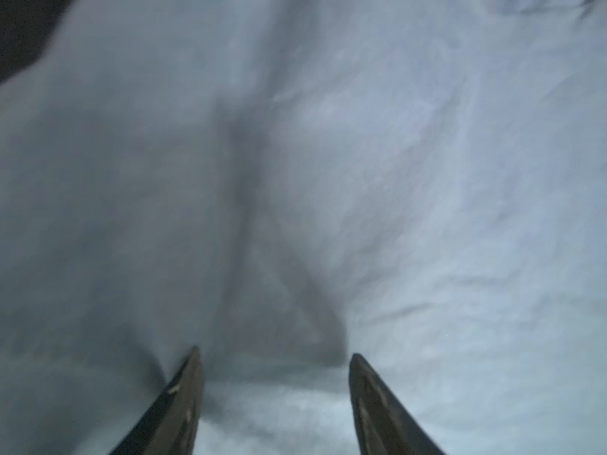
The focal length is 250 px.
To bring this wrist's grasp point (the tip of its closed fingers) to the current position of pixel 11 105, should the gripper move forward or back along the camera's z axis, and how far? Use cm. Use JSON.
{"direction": "back", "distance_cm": 2.1}

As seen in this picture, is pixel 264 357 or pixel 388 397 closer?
pixel 388 397

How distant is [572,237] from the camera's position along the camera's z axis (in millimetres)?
121

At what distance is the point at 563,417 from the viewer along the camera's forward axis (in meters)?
0.127

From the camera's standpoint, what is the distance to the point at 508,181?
113 mm

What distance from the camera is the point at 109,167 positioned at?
8.3cm

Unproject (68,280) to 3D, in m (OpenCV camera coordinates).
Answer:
(-0.084, 0.018, 0.083)

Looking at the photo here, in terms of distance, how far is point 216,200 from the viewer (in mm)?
92

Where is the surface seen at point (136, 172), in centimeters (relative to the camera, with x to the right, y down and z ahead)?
(-6.0, -1.9, 8.5)

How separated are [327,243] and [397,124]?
5.1 centimetres

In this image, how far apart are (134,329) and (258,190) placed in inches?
2.66

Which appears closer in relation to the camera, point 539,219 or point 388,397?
point 388,397

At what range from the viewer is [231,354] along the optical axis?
99mm

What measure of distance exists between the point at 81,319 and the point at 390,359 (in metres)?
0.122

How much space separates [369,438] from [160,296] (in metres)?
0.083

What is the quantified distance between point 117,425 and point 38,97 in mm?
115

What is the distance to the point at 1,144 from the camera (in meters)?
0.074

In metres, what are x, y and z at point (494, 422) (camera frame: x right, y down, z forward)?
(0.081, 0.078, 0.121)

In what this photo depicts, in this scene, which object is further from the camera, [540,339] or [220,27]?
[540,339]

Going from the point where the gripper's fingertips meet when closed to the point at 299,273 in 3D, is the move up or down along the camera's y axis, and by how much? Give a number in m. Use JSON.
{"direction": "up", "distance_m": 0.031}

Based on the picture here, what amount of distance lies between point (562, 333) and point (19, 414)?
219mm

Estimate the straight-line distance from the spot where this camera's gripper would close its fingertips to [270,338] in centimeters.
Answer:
1.0

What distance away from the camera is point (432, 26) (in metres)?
0.101

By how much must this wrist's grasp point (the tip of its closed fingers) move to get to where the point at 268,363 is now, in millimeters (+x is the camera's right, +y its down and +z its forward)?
(-3, 3, 8)

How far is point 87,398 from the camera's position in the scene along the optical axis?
3.50 inches
